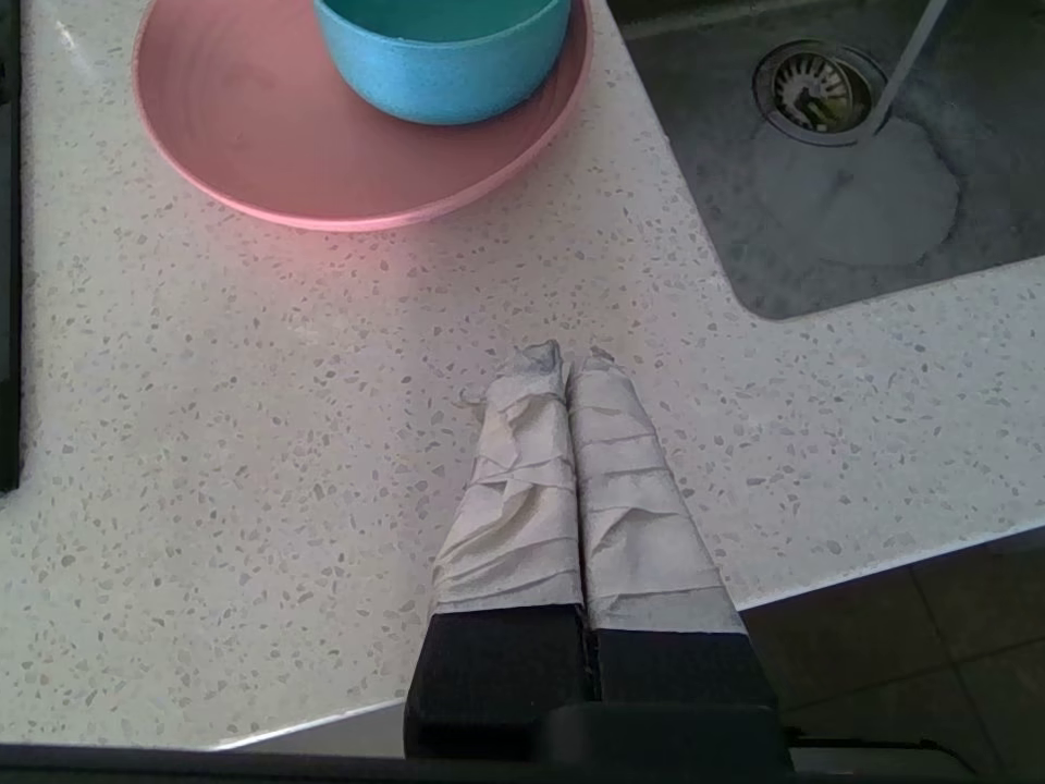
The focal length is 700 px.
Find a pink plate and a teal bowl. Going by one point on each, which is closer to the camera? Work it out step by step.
Pink plate: pixel (267, 132), depth ≈ 31.6 cm
Teal bowl: pixel (446, 61), depth ≈ 26.8 cm
Comparison: 26.8 < 31.6
Closer: teal bowl
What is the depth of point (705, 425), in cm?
27.0
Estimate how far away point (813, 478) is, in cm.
26.0
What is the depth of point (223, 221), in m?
0.311
